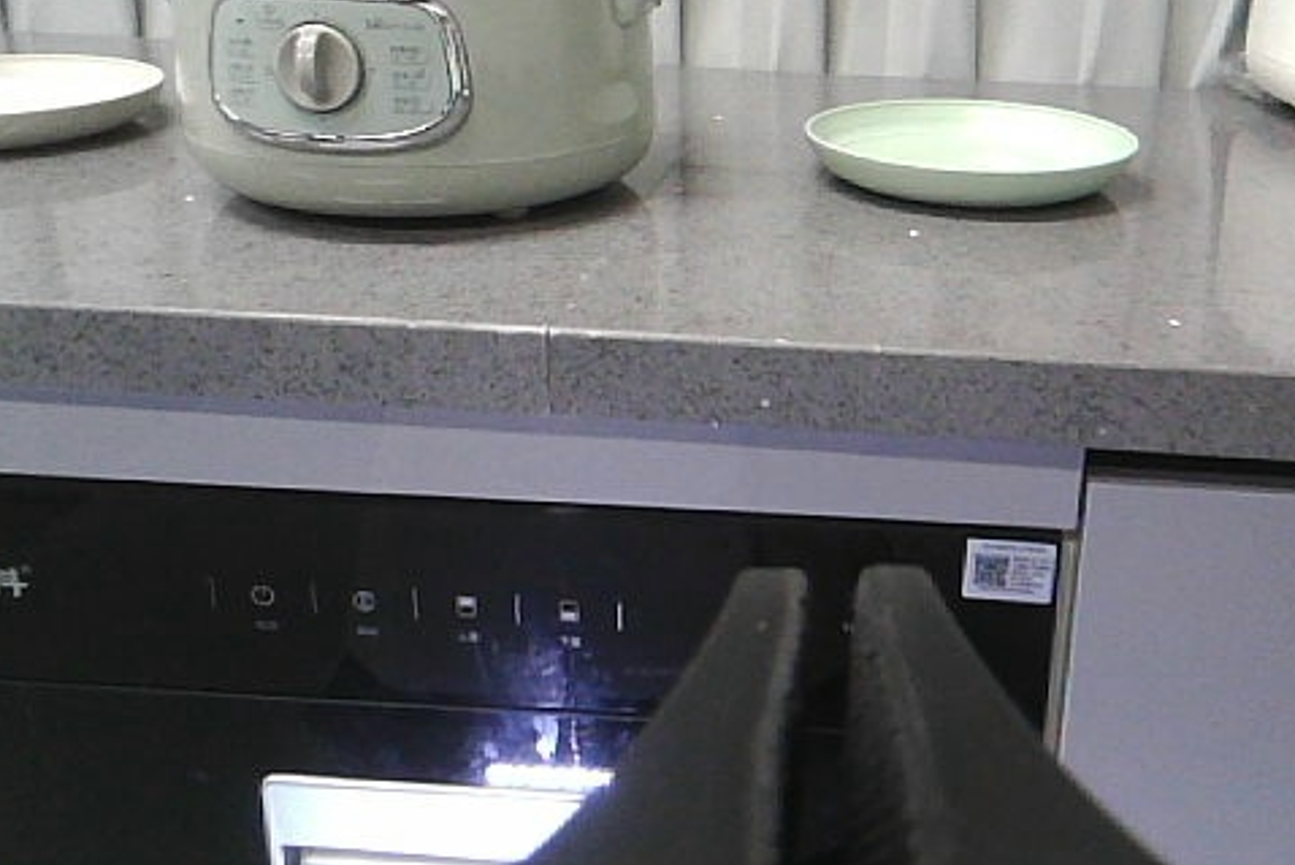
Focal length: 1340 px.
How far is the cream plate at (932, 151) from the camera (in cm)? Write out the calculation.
Real size ~ 18.1 cm
Edge pixels: (819, 151), (1133, 151)
Apparent size = 1133 - 819 = 314 px
Depth = focal length * real size / apparent size = 1340 * 18.1 / 314 = 77.2 cm
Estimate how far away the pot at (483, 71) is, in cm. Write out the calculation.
Real size ~ 22.3 cm
Edge pixels: (176, 61), (650, 77)
Apparent size = sqrt((650 - 176)**2 + (77 - 61)**2) = 474 px
Depth = focal length * real size / apparent size = 1340 * 22.3 / 474 = 63.0 cm
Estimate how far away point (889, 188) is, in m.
0.717
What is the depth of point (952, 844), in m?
0.078
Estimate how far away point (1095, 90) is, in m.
1.099
